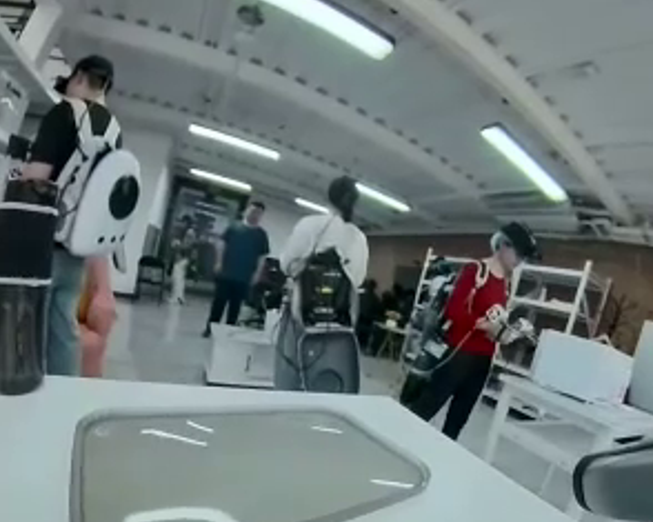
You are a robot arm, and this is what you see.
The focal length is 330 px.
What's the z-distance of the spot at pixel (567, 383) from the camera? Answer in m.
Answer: 1.091 m
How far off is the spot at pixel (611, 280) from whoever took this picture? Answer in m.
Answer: 3.121 m
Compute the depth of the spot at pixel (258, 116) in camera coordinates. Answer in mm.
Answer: 5187 mm
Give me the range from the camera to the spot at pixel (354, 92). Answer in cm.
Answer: 377.1 cm
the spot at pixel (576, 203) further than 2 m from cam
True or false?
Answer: True
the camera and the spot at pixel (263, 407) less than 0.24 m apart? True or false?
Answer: False
